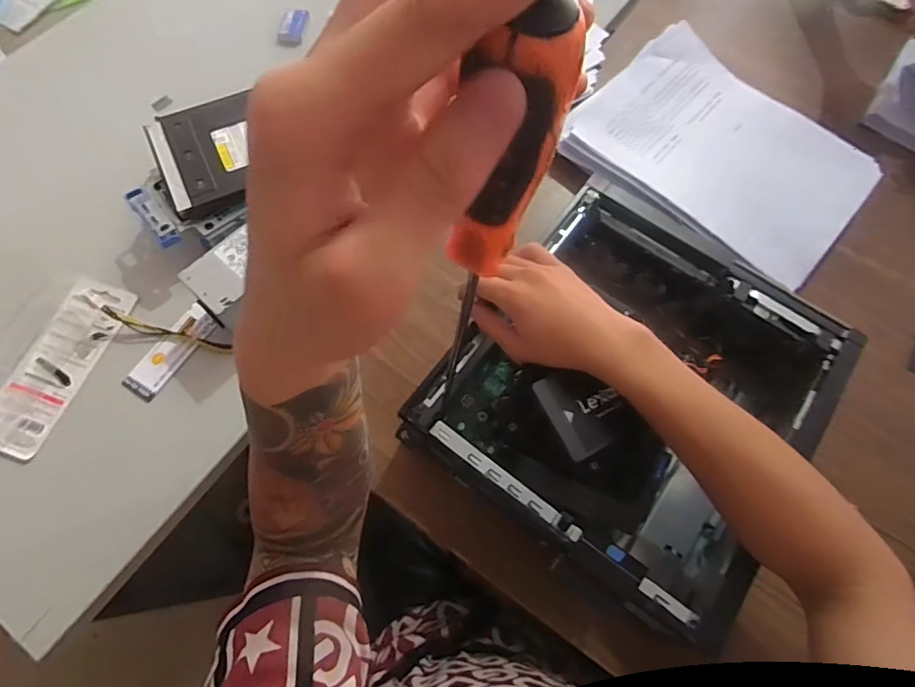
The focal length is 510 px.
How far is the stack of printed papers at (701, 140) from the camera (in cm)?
59.4
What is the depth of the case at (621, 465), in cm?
47.3
